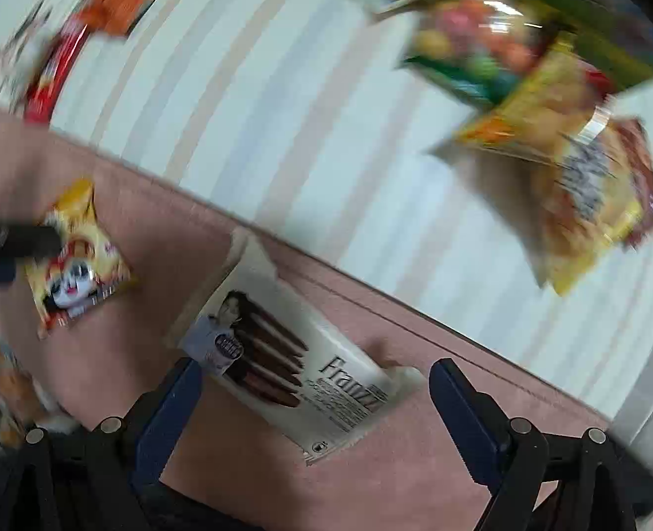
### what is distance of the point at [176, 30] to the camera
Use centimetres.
13.6 centimetres.

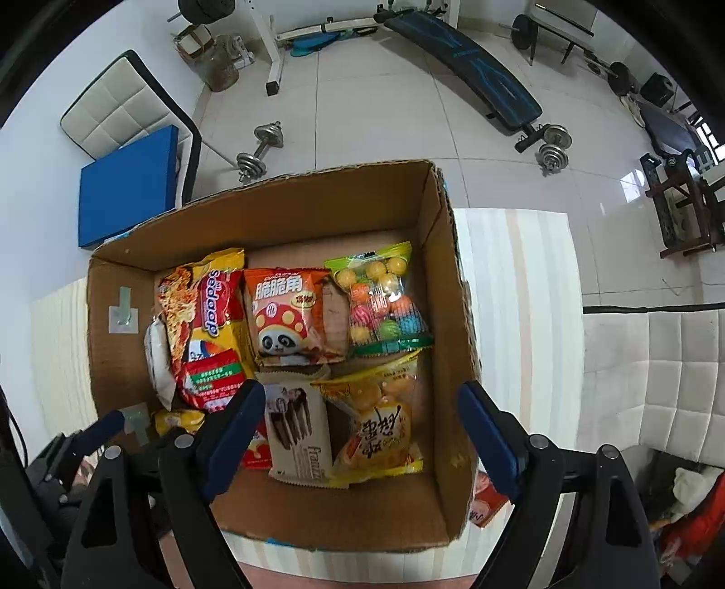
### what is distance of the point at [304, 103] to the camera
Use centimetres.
108.1 centimetres.

